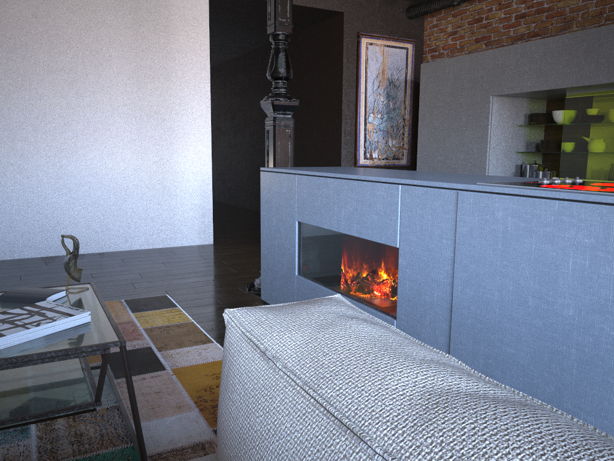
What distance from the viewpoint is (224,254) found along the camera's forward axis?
4.86 meters

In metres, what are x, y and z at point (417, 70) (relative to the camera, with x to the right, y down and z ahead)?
(1.31, -1.93, 6.29)

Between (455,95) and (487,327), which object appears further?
(455,95)

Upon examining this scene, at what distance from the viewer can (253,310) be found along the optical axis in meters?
1.00

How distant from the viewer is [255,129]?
26.5ft

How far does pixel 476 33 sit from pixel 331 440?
5.72 m

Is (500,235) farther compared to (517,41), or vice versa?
(517,41)

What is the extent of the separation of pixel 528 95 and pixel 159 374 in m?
3.81

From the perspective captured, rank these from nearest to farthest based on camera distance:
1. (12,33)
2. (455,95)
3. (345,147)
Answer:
(12,33) < (455,95) < (345,147)

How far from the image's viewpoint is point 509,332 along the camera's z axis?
1.63 m

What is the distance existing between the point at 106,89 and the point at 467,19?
12.3 feet

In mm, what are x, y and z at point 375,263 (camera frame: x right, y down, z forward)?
(290, 125, 2269)

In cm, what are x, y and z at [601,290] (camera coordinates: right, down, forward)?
(75, 14, 136)

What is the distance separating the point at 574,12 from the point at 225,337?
4.84m

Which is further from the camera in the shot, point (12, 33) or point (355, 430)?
point (12, 33)

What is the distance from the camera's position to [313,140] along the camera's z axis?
6493 millimetres

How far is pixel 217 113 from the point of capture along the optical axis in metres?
9.55

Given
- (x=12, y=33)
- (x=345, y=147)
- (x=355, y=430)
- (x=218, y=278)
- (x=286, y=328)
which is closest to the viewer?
(x=355, y=430)

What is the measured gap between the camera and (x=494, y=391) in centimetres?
68

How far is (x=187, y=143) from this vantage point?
513 cm

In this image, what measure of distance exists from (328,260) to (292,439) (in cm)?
195

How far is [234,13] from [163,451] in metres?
5.20

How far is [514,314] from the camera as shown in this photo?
161cm
